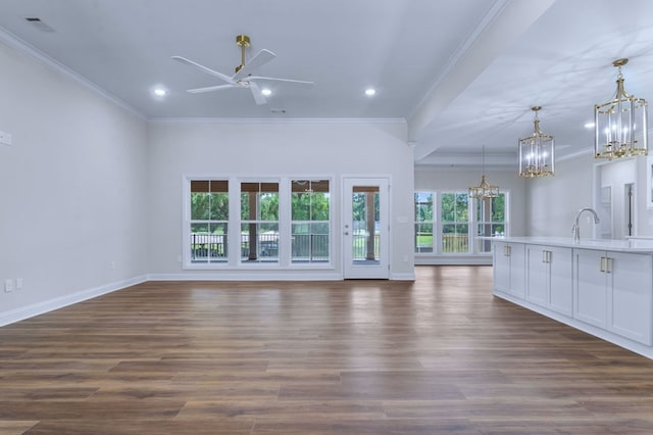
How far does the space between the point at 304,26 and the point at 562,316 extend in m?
4.20

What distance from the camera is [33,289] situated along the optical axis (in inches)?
161

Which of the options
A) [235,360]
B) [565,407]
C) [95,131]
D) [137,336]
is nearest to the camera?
[565,407]

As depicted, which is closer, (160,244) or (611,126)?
(611,126)

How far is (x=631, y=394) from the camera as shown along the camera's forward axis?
224 cm

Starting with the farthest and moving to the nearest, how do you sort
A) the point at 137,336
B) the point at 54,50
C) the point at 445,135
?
1. the point at 445,135
2. the point at 54,50
3. the point at 137,336

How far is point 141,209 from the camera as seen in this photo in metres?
6.48

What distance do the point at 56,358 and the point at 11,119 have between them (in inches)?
109

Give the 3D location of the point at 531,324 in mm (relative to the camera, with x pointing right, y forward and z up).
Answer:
(2246, 3797, -1171)

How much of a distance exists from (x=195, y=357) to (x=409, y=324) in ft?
7.22

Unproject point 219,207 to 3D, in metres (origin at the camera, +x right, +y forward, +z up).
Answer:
(-2.12, 6.86, 0.19)

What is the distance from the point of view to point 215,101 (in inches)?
225

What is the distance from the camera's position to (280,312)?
4.22m

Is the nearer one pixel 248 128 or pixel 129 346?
pixel 129 346

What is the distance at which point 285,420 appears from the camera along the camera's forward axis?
194 cm

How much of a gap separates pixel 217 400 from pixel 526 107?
17.6 ft

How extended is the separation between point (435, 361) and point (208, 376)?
5.67ft

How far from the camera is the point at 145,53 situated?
4.17 metres

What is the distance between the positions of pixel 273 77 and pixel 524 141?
11.6 ft

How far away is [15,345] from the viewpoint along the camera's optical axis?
10.2 feet

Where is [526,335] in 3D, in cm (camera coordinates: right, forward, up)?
(198, 342, -116)

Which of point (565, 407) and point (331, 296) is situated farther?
point (331, 296)

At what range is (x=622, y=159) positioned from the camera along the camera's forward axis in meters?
6.86
